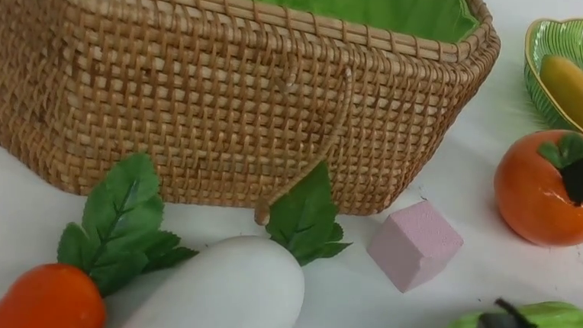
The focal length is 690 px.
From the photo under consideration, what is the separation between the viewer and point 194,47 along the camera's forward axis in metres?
0.312

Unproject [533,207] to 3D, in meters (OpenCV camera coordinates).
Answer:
(0.154, 0.028, 0.433)

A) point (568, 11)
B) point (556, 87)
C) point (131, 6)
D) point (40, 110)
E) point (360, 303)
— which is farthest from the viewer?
point (568, 11)

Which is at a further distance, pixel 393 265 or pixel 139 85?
pixel 393 265

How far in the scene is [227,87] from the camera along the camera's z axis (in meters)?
0.331

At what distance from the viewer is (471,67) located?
1.191 feet

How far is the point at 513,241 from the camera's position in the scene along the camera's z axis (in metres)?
0.461

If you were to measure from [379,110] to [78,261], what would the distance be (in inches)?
6.55

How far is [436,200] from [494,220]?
1.73 inches

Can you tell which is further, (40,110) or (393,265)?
(393,265)

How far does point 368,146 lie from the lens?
0.380 metres

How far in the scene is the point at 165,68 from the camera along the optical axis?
1.041 ft

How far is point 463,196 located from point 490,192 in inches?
1.06

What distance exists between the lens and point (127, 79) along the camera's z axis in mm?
318

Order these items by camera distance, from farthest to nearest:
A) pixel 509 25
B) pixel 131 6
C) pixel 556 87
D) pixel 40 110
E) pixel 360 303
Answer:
pixel 509 25 > pixel 556 87 > pixel 360 303 > pixel 40 110 > pixel 131 6

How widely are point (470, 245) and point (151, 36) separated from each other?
25.0 centimetres

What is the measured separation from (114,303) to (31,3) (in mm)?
138

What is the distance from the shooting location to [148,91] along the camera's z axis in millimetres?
325

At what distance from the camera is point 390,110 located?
363mm

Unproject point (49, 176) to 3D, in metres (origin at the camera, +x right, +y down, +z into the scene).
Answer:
(-0.123, 0.007, 0.357)

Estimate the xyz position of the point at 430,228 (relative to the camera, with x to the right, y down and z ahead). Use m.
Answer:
(0.079, 0.037, 0.389)

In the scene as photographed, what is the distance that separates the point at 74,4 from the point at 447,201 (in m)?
0.279

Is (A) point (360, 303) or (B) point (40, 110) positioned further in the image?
(A) point (360, 303)
